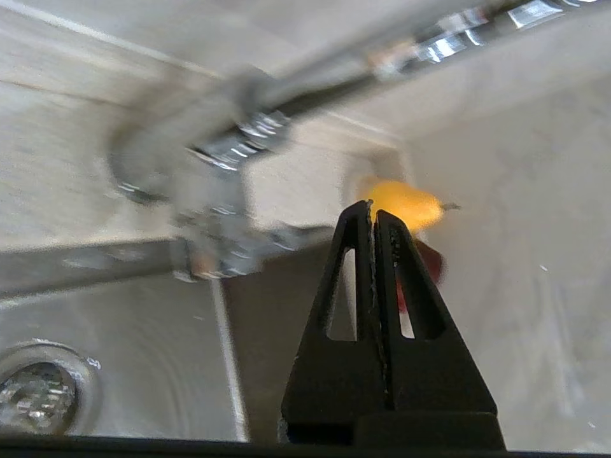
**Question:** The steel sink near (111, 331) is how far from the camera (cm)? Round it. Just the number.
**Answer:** 44

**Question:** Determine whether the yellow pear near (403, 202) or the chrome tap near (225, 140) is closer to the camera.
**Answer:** chrome tap

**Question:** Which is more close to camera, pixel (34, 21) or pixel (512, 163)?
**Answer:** pixel (34, 21)

